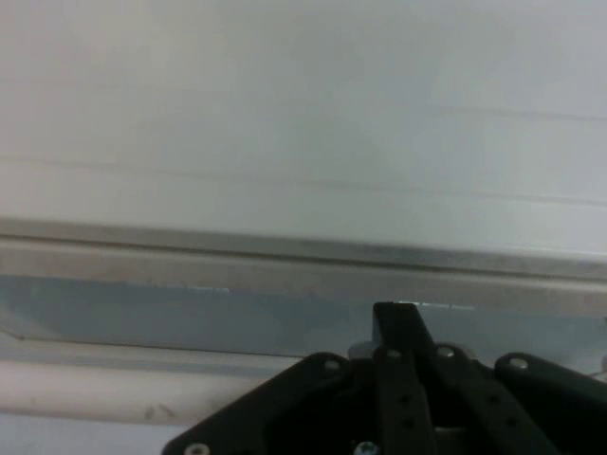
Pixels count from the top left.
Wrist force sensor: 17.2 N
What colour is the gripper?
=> The gripper is black with silver screws.
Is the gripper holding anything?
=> No object can be seen held in the gripper.
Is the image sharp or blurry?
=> Blurry
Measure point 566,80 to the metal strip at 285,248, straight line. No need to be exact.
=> About 5 inches apart.
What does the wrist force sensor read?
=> 17.2 N
